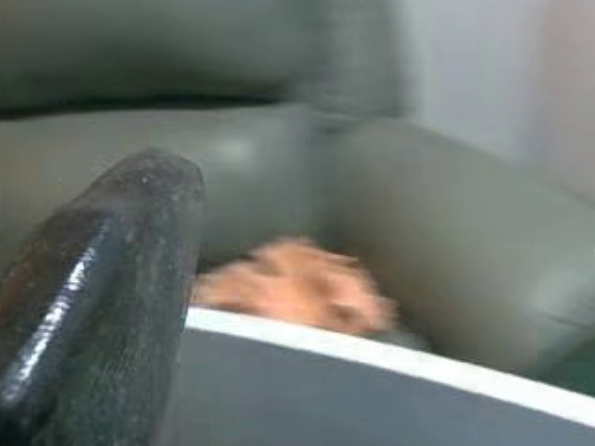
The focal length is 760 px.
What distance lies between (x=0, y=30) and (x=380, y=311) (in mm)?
607

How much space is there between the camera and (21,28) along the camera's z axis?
98.9 centimetres

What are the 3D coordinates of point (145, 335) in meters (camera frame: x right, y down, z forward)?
(-0.016, 0.012, 0.081)

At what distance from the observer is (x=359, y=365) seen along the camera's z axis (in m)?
0.479

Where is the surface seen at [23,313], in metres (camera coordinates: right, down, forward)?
(-0.023, 0.007, 0.066)

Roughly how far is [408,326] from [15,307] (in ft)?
2.704

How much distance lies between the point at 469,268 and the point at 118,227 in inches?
30.78

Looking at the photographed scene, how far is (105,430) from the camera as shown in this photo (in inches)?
2.85

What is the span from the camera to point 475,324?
810 mm

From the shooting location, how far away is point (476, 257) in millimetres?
828

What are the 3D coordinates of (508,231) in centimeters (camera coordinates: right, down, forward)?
(23.7, 0.9, 83.4)

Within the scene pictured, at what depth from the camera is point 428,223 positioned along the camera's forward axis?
2.889 feet

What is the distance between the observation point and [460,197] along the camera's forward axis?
0.886 meters

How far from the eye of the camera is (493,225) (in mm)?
843

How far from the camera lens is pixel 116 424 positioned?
7.5cm
